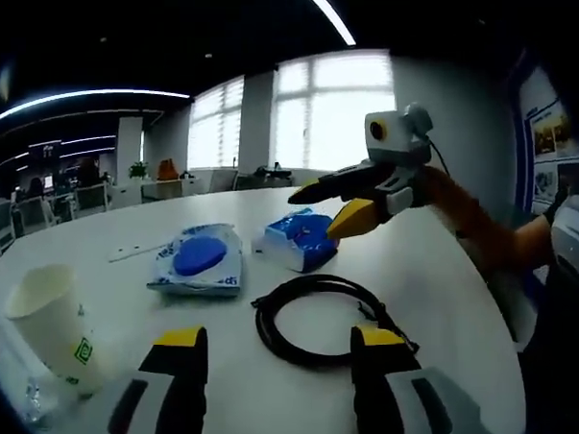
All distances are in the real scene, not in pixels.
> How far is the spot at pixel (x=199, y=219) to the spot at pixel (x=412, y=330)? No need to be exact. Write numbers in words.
Fifty-three centimetres
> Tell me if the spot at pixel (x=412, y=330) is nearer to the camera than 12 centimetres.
No
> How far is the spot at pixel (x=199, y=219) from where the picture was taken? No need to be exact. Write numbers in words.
Fifty-one centimetres
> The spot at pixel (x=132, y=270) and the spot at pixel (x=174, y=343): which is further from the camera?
The spot at pixel (x=132, y=270)
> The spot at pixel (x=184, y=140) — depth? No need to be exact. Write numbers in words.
Three hundred fifty-six centimetres
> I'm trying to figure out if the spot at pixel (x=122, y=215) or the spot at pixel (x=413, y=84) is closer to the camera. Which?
The spot at pixel (x=122, y=215)
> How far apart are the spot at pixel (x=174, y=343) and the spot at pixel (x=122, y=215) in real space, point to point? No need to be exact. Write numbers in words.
Seventy-two centimetres
